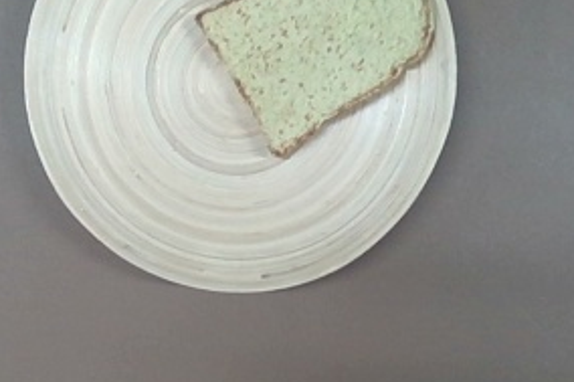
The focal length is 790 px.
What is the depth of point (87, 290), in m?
0.62
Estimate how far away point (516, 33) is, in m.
0.58
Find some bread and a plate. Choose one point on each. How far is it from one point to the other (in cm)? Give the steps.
Bread: at (328, 29), depth: about 53.9 cm
Plate: at (148, 144), depth: about 58.5 cm
Gap across the image: about 14.5 cm
Depth gap = 58.5 - 53.9 = 4.6 cm
Total distance = sqrt(gap across the image^2 + depth gap^2) = sqrt(14.5^2 + 4.6^2) = 15.2 cm
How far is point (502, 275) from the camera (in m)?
0.61
